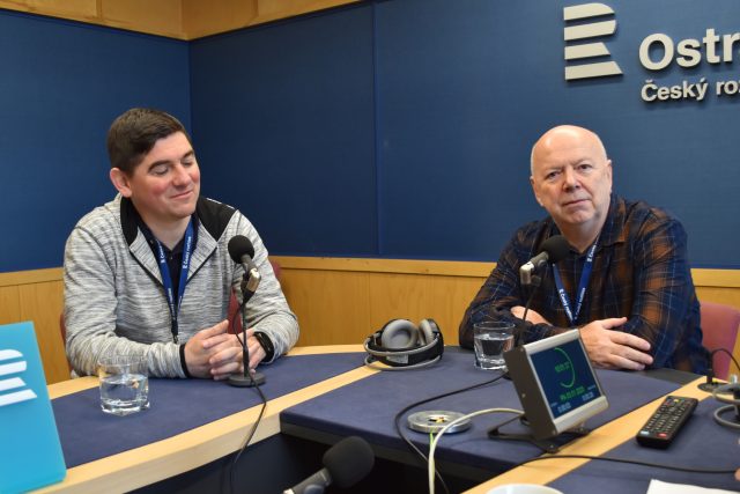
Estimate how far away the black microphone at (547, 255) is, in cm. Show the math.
Edge pixels: (520, 278), (567, 240)
Real size across the line of sight: about 14.0 cm
Apparent size = sqrt((567 - 520)^2 + (278 - 240)^2) = 60 px
Focal length: about 720 px
Depth = focal length * real size / apparent size = 720 * 14.0 / 60 = 168.0 cm
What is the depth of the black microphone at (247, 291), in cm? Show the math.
Edge pixels: (245, 236), (247, 386)
Real size across the line of sight: about 38.3 cm
Apparent size = sqrt((247 - 245)^2 + (386 - 236)^2) = 150 px
Depth = focal length * real size / apparent size = 720 * 38.3 / 150 = 183.8 cm
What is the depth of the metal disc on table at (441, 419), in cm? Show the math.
Edge pixels: (406, 421), (471, 422)
Real size across the line of sight: about 13.1 cm
Apparent size = sqrt((471 - 406)^2 + (422 - 421)^2) = 65 px
Depth = focal length * real size / apparent size = 720 * 13.1 / 65 = 145.1 cm
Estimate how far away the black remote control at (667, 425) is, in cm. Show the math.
Edge pixels: (687, 397), (647, 447)
Real size across the line of sight: about 12.4 cm
Apparent size = sqrt((687 - 647)^2 + (447 - 397)^2) = 64 px
Depth = focal length * real size / apparent size = 720 * 12.4 / 64 = 139.5 cm
